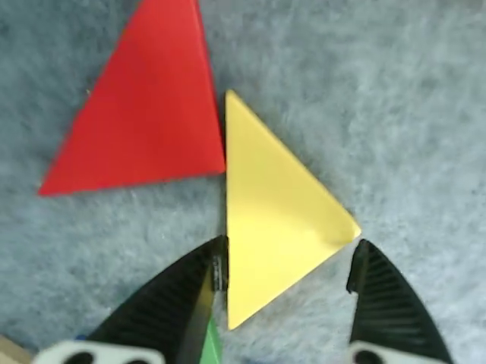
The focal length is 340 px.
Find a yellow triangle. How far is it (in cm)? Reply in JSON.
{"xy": [287, 224], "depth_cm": 12.9}
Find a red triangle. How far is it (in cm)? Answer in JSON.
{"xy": [146, 128], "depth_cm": 11.7}
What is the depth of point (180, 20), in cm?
10.6
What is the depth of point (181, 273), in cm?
10.2
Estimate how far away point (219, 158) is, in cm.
11.9
